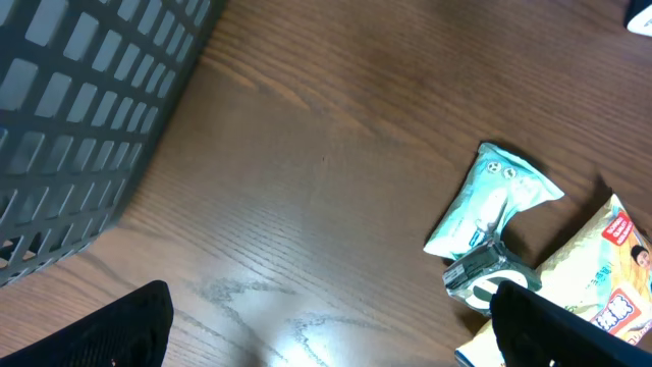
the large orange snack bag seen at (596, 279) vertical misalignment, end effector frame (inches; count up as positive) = -5.1
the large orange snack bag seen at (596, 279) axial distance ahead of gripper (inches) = 6.0
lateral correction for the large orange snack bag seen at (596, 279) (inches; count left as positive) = -9.4
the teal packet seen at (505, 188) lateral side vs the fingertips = right
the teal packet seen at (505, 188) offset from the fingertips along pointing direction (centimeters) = 20.7
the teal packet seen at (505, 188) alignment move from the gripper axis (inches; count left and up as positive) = (-6.6, -2.6)
